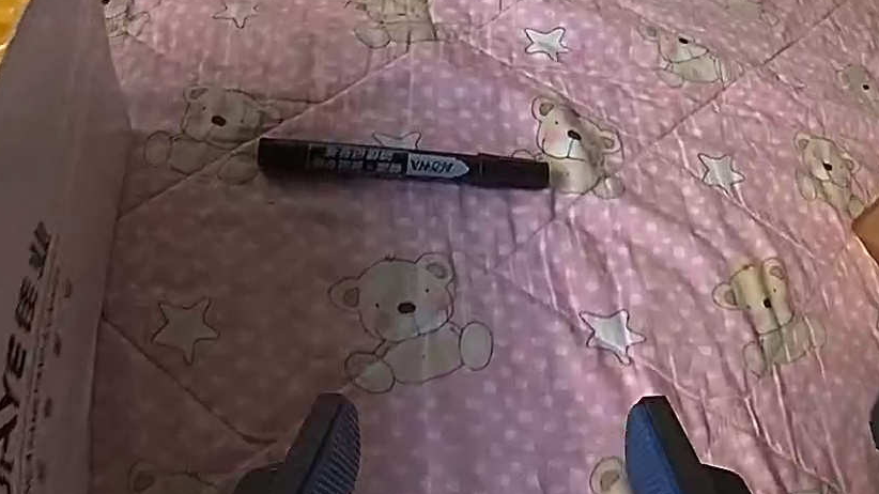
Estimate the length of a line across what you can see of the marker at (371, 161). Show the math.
True size ~ 13.4 cm
Edge pixels: (256, 154), (548, 173)
Size in the image = sqrt((548 - 256)**2 + (173 - 154)**2) = 293 px
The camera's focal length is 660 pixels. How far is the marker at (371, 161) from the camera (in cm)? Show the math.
Distance from the camera = focal length * true size / size in the image = 660 * 13.4 / 293 = 30.2 cm
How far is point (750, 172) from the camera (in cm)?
35.0
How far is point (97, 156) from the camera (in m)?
0.219
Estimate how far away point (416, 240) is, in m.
0.282
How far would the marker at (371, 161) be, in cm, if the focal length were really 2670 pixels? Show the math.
Distance from the camera = focal length * true size / size in the image = 2670 * 13.4 / 293 = 122.1 cm
